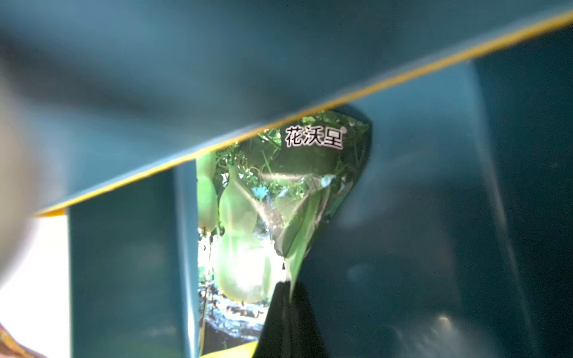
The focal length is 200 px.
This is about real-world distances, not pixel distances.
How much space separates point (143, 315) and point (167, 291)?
0.015 meters

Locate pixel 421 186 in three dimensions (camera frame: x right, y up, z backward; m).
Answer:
(0.067, -0.004, -0.099)

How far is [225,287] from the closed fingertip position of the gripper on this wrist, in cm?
3.5

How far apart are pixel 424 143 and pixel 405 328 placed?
3.34 inches

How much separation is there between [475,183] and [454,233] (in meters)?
0.024

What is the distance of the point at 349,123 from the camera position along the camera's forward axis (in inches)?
3.97

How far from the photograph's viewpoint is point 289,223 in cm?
9.7

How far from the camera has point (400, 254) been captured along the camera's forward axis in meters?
0.100

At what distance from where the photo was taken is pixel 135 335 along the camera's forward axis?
0.103 m

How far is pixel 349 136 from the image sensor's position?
0.328 ft

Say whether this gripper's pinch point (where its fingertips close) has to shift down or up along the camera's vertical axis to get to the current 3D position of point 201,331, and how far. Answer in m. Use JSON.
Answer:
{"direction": "down", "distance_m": 0.028}

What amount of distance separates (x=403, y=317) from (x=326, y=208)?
0.062 metres

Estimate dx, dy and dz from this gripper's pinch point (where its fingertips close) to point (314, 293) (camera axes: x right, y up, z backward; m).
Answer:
(0.015, -0.010, -0.017)

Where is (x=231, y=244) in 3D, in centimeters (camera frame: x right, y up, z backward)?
(-2.9, -3.3, -10.5)

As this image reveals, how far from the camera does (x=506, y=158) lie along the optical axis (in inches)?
3.43

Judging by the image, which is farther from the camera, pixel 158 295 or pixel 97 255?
pixel 158 295

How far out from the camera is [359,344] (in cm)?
10.3

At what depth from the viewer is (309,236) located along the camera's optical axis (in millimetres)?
95

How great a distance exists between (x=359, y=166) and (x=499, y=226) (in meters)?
0.064

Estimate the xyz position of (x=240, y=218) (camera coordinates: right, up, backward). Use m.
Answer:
(-0.024, -0.019, -0.104)

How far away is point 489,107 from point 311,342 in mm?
117

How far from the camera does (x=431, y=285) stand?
0.311 feet

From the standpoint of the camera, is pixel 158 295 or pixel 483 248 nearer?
pixel 483 248

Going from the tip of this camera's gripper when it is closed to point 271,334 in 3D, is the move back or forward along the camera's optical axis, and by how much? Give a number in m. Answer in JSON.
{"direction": "back", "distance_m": 0.032}
